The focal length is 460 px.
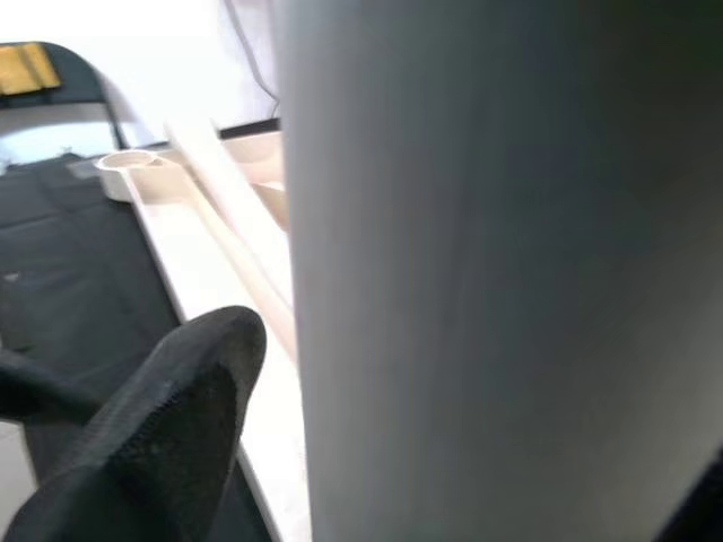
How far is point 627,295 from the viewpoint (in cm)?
5.2

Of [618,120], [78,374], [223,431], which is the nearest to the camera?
[618,120]

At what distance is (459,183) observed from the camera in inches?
3.29

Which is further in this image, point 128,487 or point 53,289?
point 53,289

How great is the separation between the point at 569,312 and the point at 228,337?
0.180 feet

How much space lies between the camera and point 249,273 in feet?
1.031

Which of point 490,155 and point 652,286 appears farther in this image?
point 490,155

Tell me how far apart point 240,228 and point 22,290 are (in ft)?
0.610

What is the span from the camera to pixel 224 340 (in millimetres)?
79

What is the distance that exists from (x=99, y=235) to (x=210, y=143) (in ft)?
0.468

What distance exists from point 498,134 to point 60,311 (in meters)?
0.368

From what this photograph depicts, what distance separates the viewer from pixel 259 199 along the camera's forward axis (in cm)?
37.7

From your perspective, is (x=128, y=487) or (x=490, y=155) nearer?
(x=128, y=487)

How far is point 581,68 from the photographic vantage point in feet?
0.218

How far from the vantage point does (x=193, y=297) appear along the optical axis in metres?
0.299

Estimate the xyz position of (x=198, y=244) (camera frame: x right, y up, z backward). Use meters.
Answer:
(-0.127, 0.017, -0.356)

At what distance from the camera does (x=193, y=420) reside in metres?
0.066

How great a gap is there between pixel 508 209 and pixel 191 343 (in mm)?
57

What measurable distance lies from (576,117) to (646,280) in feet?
0.064

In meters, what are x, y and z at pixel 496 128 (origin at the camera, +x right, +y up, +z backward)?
(0.022, 0.023, -0.076)

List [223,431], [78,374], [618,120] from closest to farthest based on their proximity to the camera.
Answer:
[618,120]
[223,431]
[78,374]

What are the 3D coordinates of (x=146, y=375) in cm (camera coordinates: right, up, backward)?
(-3.3, -1.7, -6.9)

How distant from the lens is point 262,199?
389mm
